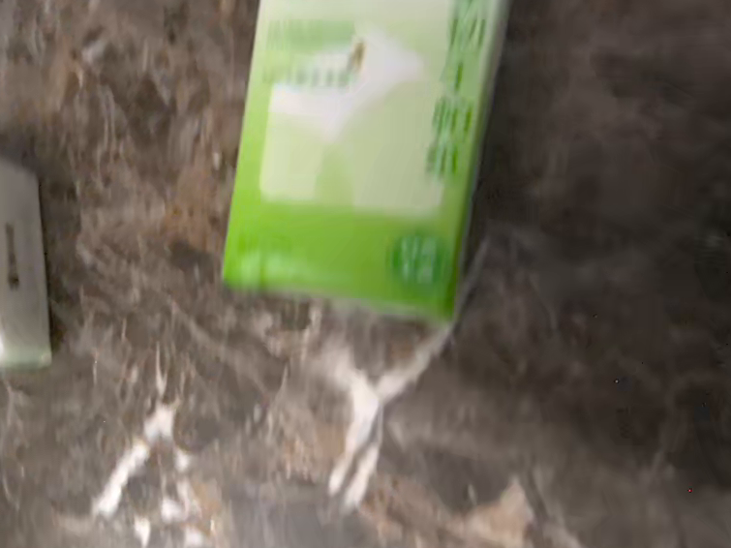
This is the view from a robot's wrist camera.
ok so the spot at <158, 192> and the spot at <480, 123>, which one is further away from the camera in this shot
The spot at <158, 192>.
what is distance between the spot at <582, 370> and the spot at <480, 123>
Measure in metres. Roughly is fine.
It's about 0.06 m.
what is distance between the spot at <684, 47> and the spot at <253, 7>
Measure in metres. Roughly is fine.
Just about 0.10 m.
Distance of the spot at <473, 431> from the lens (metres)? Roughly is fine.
0.16 m, roughly.
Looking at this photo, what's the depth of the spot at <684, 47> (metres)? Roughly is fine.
Depth: 0.16 m.
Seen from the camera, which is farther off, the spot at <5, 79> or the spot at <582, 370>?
It's the spot at <5, 79>.
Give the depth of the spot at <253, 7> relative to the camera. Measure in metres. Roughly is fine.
It's roughly 0.18 m from the lens.
